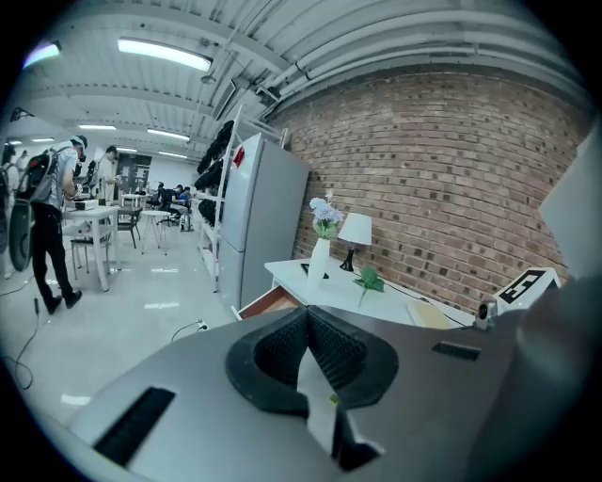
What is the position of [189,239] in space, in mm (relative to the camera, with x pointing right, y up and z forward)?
(-2469, -28, 2630)

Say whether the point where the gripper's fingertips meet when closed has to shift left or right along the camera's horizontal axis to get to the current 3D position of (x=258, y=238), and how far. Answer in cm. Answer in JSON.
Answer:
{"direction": "left", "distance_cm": 34.6}

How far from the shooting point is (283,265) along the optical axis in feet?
2.49

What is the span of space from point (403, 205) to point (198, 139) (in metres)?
4.93

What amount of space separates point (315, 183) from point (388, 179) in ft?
2.12

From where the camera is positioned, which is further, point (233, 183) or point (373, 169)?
point (233, 183)

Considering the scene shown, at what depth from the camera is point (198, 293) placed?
4.177ft

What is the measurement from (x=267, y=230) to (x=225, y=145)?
1.05 meters

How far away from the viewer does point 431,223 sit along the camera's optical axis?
0.66m

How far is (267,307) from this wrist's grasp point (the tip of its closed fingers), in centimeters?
75.5

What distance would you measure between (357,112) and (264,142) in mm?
853

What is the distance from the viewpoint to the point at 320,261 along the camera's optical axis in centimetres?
55.8

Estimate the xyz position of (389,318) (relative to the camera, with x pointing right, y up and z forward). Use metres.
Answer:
(0.320, -0.295, 0.431)

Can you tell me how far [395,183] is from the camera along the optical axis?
0.80 m

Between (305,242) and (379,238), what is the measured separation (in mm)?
673

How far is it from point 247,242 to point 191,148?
16.286 ft

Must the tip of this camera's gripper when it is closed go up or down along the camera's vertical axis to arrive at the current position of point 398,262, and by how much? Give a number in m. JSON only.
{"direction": "down", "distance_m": 0.098}

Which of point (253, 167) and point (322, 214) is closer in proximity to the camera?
point (322, 214)

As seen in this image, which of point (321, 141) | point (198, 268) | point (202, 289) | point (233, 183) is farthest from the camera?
point (198, 268)

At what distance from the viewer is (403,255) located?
76.8 centimetres

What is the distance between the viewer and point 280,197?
1101 mm

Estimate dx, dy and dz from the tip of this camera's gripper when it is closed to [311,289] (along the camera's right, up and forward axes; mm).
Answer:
(31, -162, 465)

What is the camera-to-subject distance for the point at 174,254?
1847mm

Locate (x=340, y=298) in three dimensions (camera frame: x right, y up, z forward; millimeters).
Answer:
(150, -242, 531)

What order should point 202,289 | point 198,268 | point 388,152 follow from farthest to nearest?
point 198,268 > point 202,289 > point 388,152

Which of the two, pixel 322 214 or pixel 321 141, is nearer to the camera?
pixel 322 214

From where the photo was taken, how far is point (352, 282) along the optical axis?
27.58 inches
